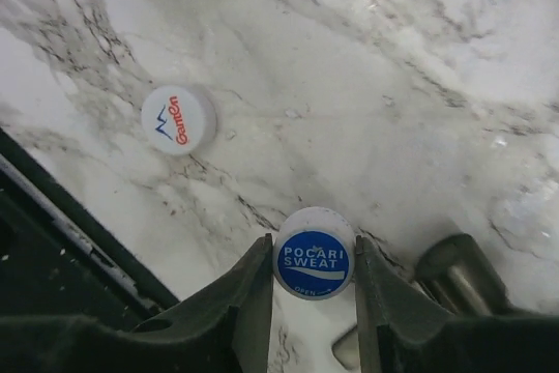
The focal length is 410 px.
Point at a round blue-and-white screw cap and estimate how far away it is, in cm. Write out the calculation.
Position in the image: (314, 249)
Opposite edges: (314, 207), (314, 299)
Size in the image = 299 − 207 = 92 px
Real size ≈ 3.2 cm
Distance = focal length × real size ÷ size in the image = 410 × 3.2 ÷ 92 = 14.3 cm
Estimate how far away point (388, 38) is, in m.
0.174
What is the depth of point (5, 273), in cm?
22.5
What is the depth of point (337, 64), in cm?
17.9
